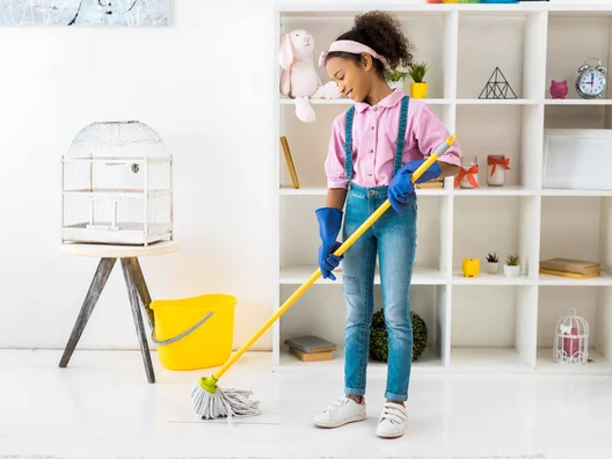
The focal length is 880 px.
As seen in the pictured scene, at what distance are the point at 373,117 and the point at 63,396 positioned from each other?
4.98ft

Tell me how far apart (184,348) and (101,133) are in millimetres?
1018

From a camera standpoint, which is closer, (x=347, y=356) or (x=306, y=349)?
(x=347, y=356)

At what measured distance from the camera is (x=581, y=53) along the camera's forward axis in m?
3.76

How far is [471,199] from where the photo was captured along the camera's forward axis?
387cm

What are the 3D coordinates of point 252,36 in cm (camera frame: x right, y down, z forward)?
(-23, -83, 379)

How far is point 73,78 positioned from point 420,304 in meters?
1.82

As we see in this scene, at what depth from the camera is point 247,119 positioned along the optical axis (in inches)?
151

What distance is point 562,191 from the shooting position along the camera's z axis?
11.6ft

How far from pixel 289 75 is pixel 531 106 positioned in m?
1.00

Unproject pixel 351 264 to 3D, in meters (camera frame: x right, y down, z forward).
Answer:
(0.15, 0.11, 2.85)

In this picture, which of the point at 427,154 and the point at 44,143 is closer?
the point at 427,154

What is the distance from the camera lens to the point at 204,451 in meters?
2.63

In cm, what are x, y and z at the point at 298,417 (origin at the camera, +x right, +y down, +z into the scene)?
(-3, 63, 297)

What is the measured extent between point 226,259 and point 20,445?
1451mm

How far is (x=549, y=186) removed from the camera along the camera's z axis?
3652 millimetres

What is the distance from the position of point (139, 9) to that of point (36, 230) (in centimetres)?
107

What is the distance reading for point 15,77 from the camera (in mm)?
3855

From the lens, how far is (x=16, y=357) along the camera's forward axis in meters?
3.78

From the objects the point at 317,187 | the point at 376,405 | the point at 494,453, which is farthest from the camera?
the point at 317,187

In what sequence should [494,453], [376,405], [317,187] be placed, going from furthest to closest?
[317,187], [376,405], [494,453]

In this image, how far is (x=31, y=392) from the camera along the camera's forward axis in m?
3.26

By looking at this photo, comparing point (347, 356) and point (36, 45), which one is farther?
point (36, 45)
